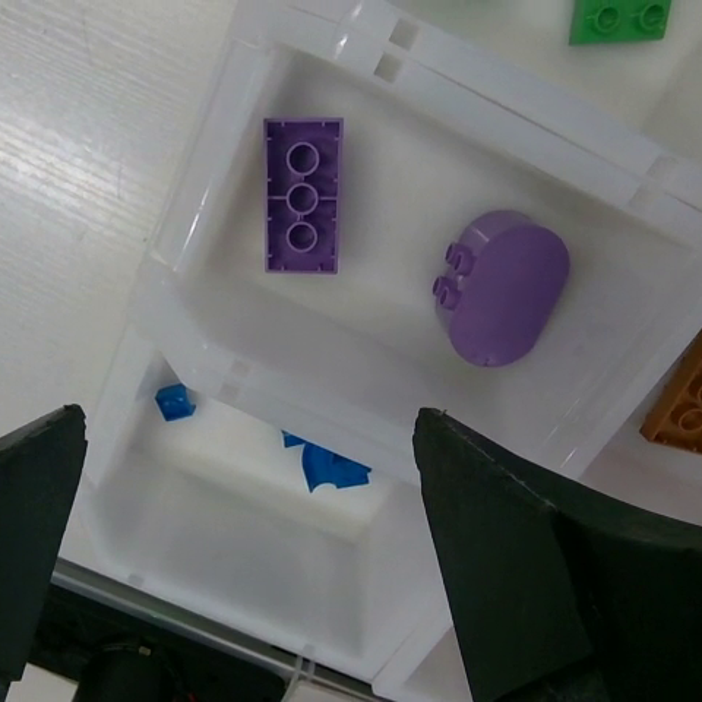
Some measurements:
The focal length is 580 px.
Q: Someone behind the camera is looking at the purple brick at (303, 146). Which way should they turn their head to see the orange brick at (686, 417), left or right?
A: right
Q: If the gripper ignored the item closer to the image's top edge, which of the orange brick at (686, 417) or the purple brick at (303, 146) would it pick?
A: the orange brick
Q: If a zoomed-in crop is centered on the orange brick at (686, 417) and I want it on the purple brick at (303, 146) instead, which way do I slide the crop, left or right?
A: left
